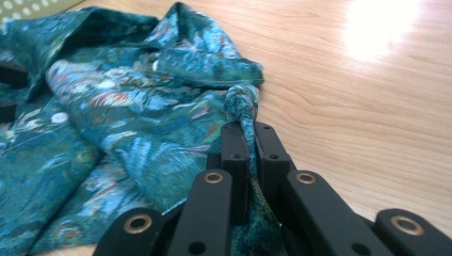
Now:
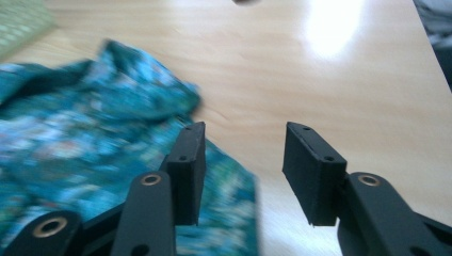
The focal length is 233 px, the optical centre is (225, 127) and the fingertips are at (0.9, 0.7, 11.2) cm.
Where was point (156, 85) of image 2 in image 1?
[219, 56]
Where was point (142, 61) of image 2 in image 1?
[208, 28]
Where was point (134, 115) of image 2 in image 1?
[190, 81]
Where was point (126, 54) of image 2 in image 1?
[192, 19]
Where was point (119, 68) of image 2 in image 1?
[182, 34]
